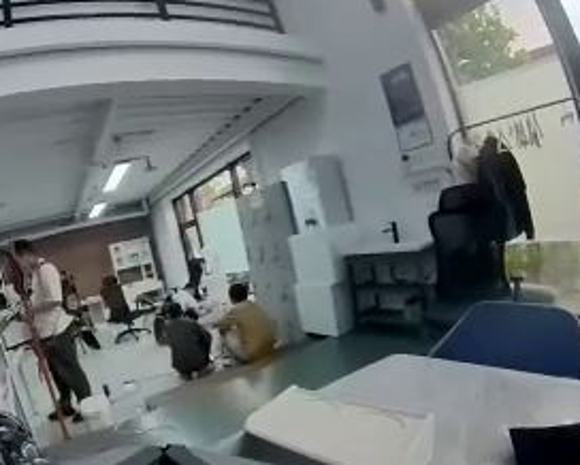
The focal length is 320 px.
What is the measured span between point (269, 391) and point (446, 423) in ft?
5.92

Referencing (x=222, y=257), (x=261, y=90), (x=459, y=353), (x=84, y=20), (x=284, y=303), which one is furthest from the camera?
(x=222, y=257)

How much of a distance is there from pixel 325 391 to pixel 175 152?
178.63 inches

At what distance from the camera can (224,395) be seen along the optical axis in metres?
2.05

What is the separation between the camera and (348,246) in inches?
122.04

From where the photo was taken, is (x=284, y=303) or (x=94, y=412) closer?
(x=94, y=412)

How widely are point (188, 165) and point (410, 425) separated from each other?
5.19 m

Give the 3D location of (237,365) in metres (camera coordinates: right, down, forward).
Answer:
(-0.458, 1.298, 2.961)

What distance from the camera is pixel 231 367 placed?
2.97m

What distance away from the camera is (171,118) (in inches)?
135.12

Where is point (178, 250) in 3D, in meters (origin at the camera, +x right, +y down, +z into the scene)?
(-1.858, 0.276, 5.204)

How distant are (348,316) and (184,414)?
5.767 ft

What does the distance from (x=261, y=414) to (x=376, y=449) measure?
0.18m

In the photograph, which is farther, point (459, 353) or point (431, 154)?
point (431, 154)

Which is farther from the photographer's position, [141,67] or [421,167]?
[421,167]

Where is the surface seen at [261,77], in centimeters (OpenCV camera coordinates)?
(-18.4, -130.9, 270.5)

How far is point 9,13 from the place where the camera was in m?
1.59

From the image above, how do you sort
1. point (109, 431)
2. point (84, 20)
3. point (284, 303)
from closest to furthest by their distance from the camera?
point (109, 431), point (84, 20), point (284, 303)

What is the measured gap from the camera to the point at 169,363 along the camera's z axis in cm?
346.9

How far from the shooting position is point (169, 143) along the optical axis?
13.597 ft

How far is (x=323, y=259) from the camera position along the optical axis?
9.844 feet

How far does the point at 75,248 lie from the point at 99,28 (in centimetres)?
427.6

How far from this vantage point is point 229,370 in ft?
9.43
